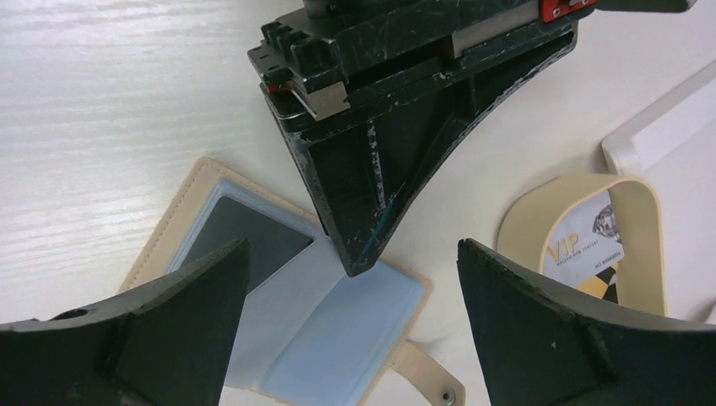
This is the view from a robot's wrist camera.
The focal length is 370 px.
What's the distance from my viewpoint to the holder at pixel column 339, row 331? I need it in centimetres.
21.2 centimeters

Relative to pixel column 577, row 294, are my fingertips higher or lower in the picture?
higher

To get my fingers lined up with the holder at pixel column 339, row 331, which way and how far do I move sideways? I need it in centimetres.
0.8 centimeters to the left

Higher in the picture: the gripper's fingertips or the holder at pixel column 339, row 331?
the gripper's fingertips

